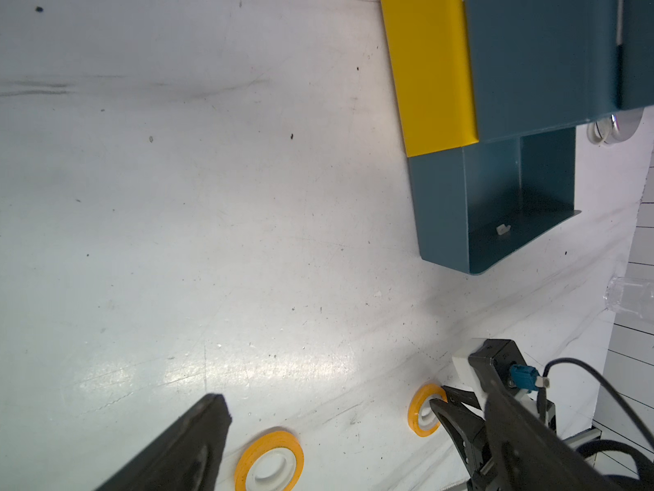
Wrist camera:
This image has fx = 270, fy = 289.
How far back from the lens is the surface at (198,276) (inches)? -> approximately 7.4 in
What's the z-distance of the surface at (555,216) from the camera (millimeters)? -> approximately 296 mm
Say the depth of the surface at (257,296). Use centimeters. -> approximately 20.9 cm
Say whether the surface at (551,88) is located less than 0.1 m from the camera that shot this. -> no
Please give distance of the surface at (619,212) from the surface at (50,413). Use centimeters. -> approximately 85.7 cm
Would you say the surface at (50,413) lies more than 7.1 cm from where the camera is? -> yes
